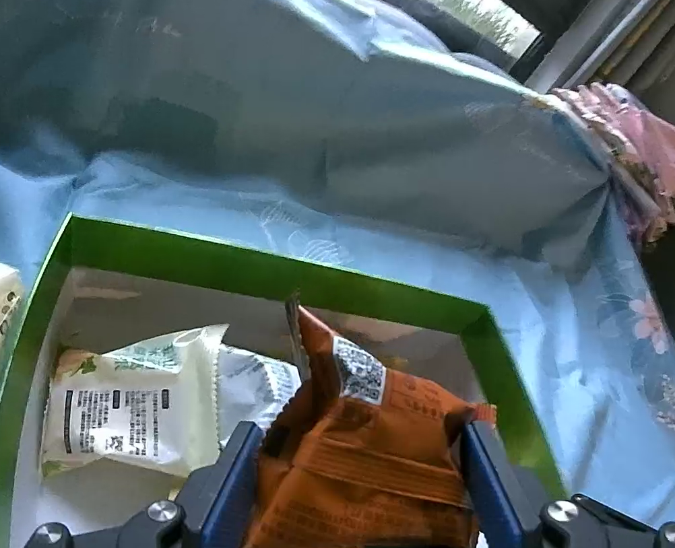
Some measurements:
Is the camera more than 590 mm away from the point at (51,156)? nope
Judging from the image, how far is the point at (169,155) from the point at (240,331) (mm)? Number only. 202
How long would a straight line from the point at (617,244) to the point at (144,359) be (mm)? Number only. 710
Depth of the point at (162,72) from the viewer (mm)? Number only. 334
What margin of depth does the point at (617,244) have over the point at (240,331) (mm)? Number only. 349
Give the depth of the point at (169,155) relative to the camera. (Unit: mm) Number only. 347
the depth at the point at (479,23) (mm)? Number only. 1131
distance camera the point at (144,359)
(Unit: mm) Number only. 173
